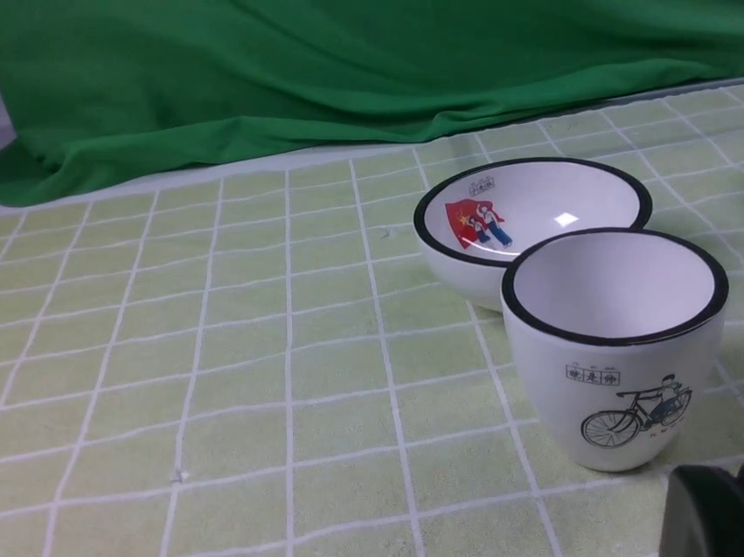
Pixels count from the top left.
For the black-rimmed cup, the width is 7 cm.
For the black-rimmed bowl versus the black-rimmed cup, closer to the camera is the black-rimmed cup.
